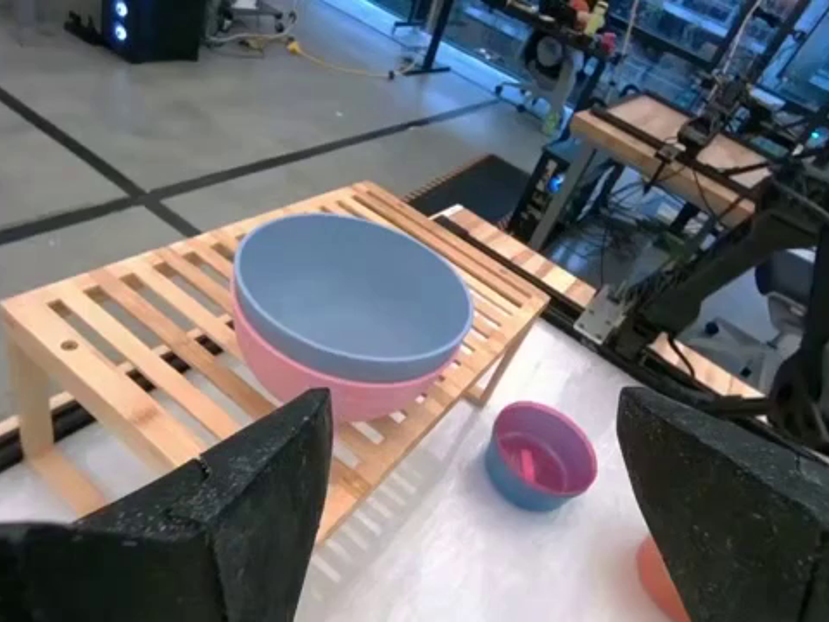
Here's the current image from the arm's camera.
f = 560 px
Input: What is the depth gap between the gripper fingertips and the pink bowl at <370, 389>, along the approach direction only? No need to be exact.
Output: 20 centimeters
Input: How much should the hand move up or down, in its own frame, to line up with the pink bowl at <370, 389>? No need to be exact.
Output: down: 10 centimeters
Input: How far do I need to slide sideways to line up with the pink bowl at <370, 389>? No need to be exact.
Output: left: 4 centimeters
